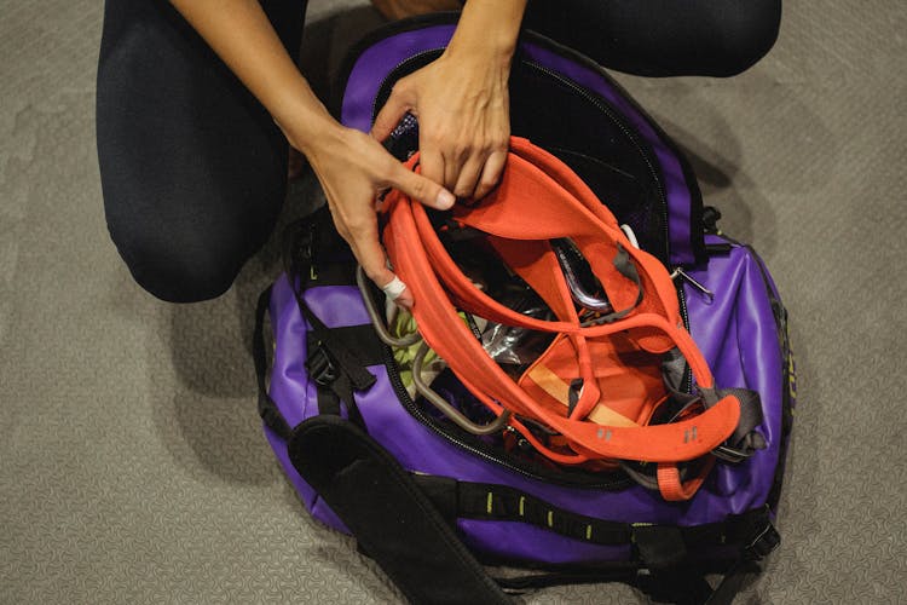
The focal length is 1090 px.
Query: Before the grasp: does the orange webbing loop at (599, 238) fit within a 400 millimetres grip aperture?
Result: yes
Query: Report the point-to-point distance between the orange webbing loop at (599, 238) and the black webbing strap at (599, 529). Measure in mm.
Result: roughly 261 millimetres
